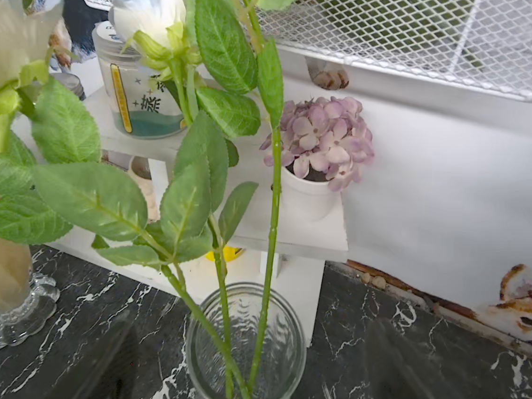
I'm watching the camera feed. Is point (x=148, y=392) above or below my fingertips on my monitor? below
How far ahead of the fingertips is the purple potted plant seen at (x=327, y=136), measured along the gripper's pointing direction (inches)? about 7.2 inches
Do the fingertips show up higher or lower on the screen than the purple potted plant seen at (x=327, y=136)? lower
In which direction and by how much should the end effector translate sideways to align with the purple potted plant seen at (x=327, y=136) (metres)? right by 0.061 metres
